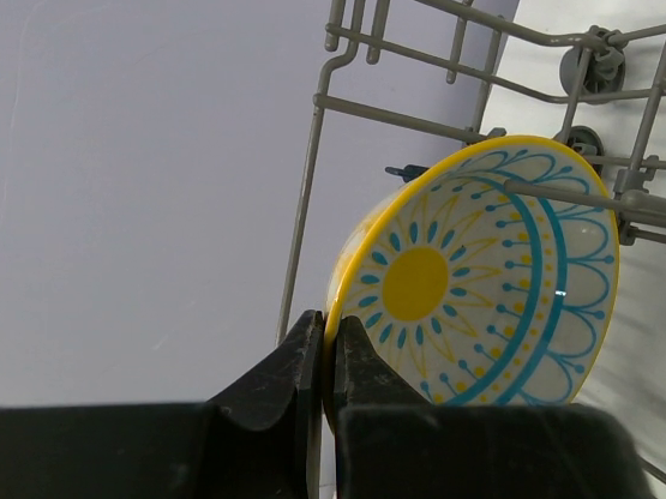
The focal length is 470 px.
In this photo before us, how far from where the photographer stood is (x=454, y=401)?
0.184 m

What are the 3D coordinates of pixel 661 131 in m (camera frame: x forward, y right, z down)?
(0.214, 0.154, -0.056)

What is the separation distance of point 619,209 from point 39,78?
0.317 metres

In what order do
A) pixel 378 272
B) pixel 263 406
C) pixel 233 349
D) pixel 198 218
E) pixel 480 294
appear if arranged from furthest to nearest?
1. pixel 233 349
2. pixel 198 218
3. pixel 480 294
4. pixel 378 272
5. pixel 263 406

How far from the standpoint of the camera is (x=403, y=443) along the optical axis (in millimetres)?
32

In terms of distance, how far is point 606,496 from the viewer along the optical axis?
2.9cm

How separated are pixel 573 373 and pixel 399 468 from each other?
0.177 m

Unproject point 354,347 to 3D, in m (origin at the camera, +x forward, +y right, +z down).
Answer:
(0.108, 0.005, 0.023)

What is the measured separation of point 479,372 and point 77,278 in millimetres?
291

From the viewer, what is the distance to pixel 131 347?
1.243 ft

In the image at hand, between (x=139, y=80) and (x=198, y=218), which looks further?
(x=198, y=218)

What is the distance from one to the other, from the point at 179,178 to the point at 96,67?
8.1cm

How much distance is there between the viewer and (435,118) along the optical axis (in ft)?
1.191

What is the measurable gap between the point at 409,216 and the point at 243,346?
0.903ft

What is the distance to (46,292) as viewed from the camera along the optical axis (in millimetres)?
343

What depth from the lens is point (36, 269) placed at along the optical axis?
33.5cm

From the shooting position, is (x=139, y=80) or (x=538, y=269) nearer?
(x=538, y=269)

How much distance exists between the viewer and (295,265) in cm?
22.2

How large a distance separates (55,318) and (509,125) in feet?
1.160

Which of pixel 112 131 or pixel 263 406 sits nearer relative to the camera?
pixel 263 406

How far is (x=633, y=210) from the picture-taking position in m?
0.160

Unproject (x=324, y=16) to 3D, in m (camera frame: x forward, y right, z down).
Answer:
(0.316, -0.005, -0.154)

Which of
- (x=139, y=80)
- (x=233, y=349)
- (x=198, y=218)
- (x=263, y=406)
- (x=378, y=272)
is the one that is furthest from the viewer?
(x=233, y=349)
